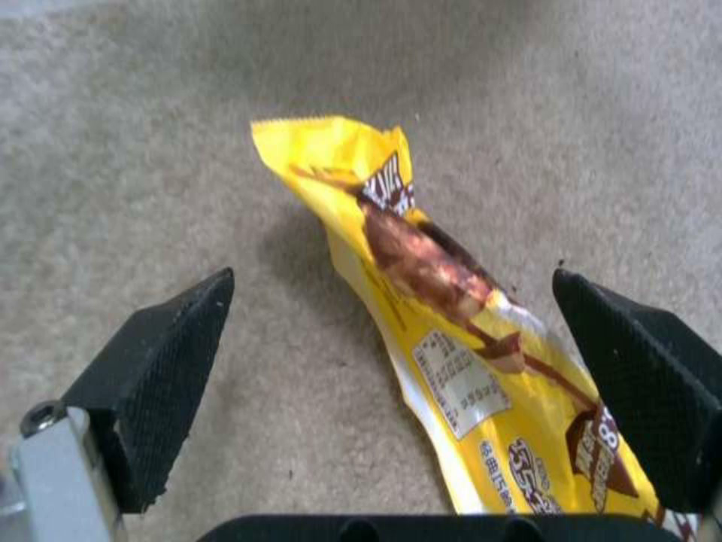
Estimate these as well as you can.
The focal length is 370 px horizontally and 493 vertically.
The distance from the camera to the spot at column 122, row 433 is 6.7 centimeters.
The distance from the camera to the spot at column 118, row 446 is 6.7 centimeters.
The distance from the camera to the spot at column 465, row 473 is 14.2 centimeters.
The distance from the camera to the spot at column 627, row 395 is 8.9 centimeters.
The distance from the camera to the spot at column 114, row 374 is 7.3 centimeters.
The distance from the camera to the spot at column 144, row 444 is 7.3 centimeters.
